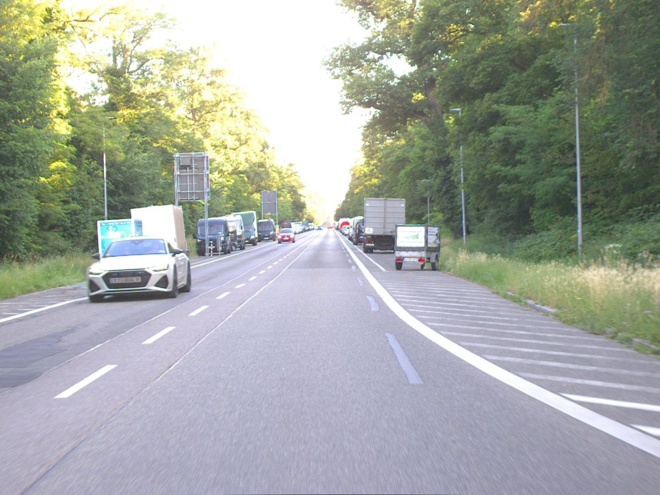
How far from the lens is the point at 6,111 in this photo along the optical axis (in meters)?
57.7

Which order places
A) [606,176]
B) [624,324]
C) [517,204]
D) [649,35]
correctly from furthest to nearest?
[517,204]
[606,176]
[649,35]
[624,324]

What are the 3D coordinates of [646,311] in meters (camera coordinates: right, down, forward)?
(4.47, 0.89, 19.92)

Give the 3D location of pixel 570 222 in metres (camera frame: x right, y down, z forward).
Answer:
(9.45, -0.99, 55.53)

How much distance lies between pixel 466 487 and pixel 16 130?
54.4 meters

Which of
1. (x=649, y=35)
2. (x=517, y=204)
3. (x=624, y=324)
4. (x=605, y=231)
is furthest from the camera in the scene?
(x=517, y=204)

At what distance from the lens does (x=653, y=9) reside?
47.6 meters

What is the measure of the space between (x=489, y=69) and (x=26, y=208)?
2189 centimetres

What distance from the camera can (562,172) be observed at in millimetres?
58849

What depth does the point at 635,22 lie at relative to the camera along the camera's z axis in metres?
43.8

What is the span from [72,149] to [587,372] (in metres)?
55.9

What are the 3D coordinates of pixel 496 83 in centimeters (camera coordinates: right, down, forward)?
(775, -760, 6587)

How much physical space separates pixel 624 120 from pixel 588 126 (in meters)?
9.68

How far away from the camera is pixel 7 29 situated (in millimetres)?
63713

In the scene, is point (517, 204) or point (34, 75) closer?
point (34, 75)

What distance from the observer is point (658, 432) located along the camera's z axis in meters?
10.5

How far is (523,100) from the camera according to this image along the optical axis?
213 ft

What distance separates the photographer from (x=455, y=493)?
812 cm

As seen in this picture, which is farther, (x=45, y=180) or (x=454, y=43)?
(x=454, y=43)

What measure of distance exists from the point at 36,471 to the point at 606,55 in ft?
120

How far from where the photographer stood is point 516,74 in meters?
68.7

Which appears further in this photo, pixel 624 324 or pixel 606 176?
pixel 606 176

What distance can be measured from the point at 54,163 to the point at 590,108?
2409 cm
